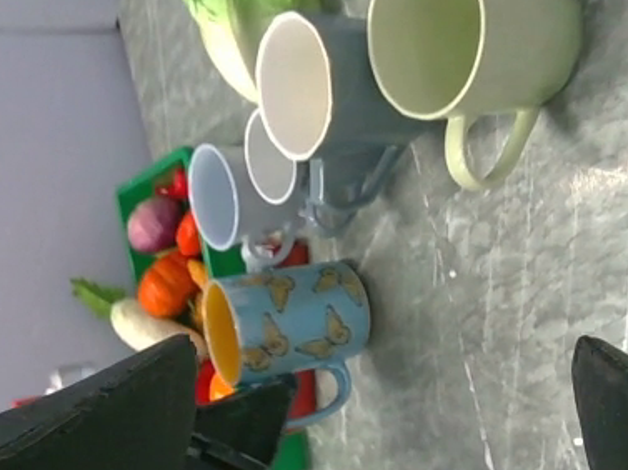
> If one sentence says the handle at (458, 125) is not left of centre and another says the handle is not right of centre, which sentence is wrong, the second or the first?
The second
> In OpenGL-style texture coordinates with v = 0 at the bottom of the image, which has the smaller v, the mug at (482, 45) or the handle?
The handle
